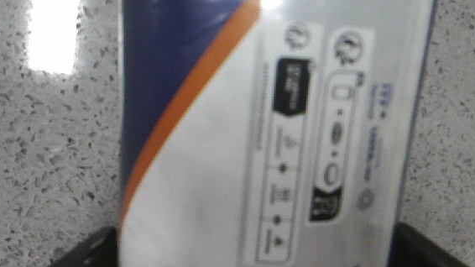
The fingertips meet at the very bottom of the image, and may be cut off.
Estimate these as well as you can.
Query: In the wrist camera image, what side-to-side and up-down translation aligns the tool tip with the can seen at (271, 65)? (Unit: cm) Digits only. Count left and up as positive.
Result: (-0.1, 5.7)
